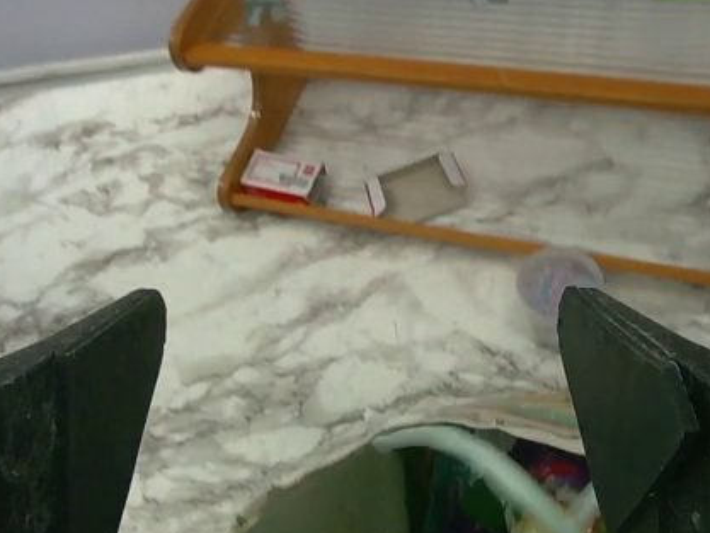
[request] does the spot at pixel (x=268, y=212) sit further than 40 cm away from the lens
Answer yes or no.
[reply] Yes
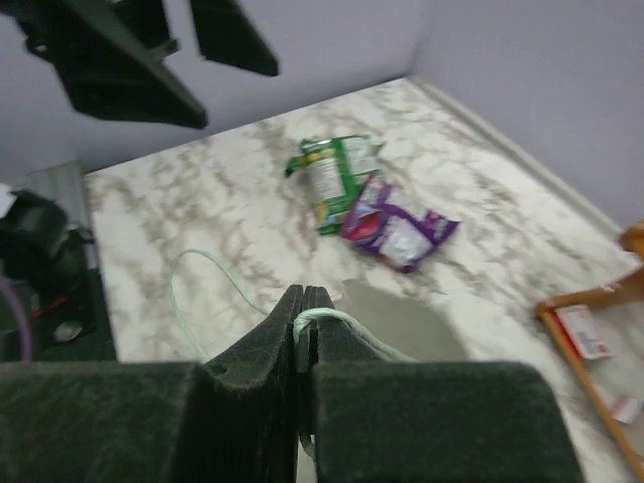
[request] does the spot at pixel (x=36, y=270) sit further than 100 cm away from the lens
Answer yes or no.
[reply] No
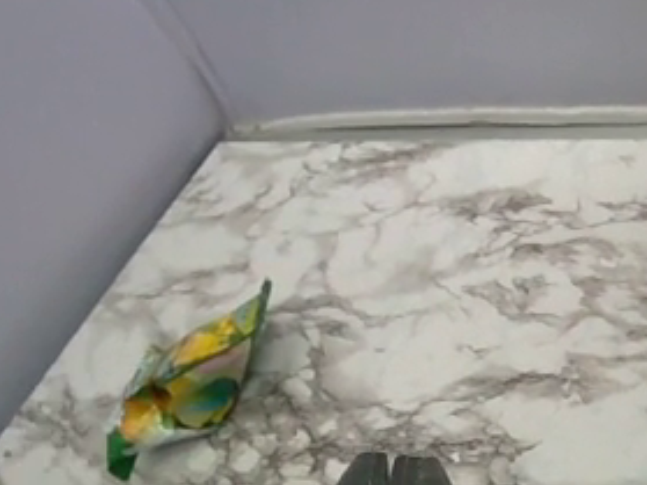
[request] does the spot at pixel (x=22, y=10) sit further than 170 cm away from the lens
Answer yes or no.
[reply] No
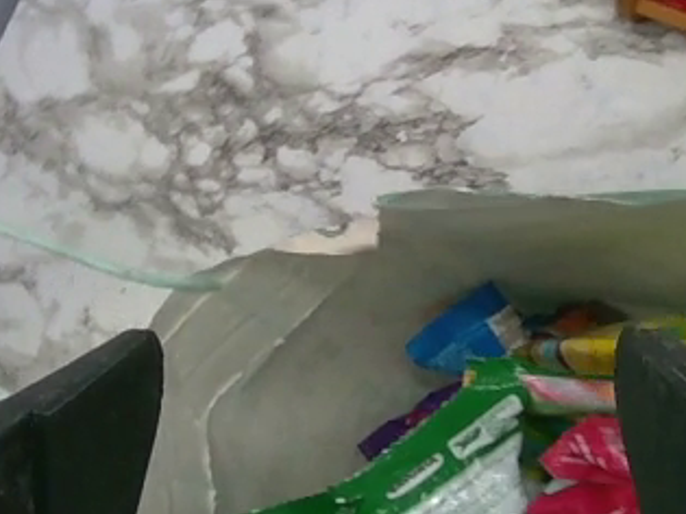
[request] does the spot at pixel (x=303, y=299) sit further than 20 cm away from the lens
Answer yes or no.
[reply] Yes
